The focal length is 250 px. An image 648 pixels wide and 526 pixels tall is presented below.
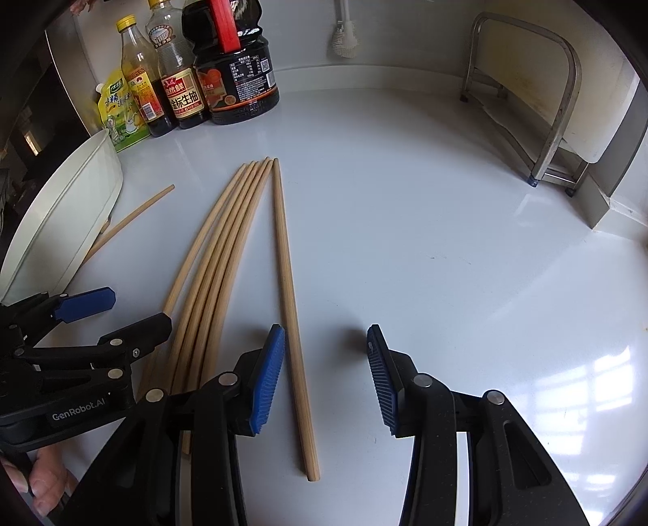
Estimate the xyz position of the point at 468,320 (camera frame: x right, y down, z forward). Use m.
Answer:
(0.083, 0.026, 0.127)

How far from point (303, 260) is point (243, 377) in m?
0.087

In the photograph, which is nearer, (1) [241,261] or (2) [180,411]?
(2) [180,411]

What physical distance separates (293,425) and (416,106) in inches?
14.29

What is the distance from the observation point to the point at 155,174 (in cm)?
23.7

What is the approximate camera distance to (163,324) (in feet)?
0.414

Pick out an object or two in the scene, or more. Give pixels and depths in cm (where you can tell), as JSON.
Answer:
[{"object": "brush", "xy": [344, 36]}, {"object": "metal rack", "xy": [538, 101]}, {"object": "splayed chopstick", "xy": [287, 283], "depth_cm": 14.6}]

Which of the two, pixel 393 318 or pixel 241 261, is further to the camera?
pixel 241 261

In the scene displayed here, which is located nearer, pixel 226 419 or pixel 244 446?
pixel 226 419

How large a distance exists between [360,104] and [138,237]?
30.0 cm

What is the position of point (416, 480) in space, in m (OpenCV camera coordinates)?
(0.021, 0.049, 0.041)

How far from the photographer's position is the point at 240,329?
136 millimetres

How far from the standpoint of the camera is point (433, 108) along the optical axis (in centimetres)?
25.8

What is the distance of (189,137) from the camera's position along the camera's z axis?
0.898ft

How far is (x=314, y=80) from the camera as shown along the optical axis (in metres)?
0.294

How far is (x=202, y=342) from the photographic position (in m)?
0.129

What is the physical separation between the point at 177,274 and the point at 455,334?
187 mm

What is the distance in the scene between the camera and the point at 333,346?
0.128 metres
